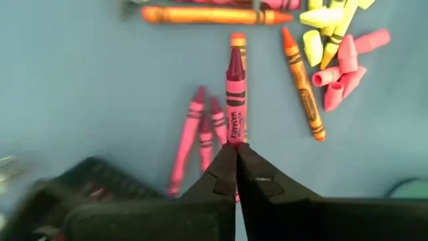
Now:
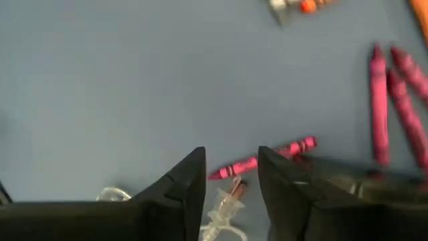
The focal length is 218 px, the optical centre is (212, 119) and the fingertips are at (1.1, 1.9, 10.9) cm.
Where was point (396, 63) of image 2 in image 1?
[211, 113]
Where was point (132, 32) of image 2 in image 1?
out of view
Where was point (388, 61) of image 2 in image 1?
[206, 107]
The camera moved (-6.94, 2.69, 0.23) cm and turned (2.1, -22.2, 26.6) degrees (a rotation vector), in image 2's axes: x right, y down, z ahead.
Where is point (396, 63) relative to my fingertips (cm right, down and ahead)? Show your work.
Same point in image 1: (211, 113)
Lens distortion: small
Without the rotation = (211, 113) rotated by (-2.1, 22.2, -26.6) degrees = (296, 101)
Shift in x = 296 - 396 = -100 px
Pixels from centre = 296 - 212 = 84 px
Depth = (focal length * move right - pixels from centre * move ahead) / shift = (218 * (-6.94) - 84 * 0.23) / (-100) = (-1512.92 - 19.32) / (-100) = -1532.24 / (-100) = 15.3 cm
Right of the camera = (x - centre x) * depth / focal length = (396 - 212) * 15.3 / 218 = 12.9 cm
Down from the camera = (y - centre y) * depth / focal length = (63 - 119) * 15.3 / 218 = -3.9 cm
From the fingertips = (right, down, depth) - fingertips = (12.9, -3.9, 15.3) - (1.1, 1.9, 10.9) = (11.8, -5.8, 4.4) cm
Between the fingers? no
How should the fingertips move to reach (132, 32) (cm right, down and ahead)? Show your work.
Same point in image 1: out of view, so can't triangulate
Depth: about 16.1 cm
Right of the camera = (x - centre x) * depth / focal length = (132 - 212) * 16.1 / 218 = -5.9 cm
Down from the camera = (y - centre y) * depth / focal length = (32 - 119) * 16.1 / 218 = -6.4 cm
From the fingertips = (right, down, depth) - fingertips = (-5.9, -6.4, 16.1) - (1.1, 1.9, 10.9) = (-7.0, -8.3, 5.2) cm
Between the fingers? no
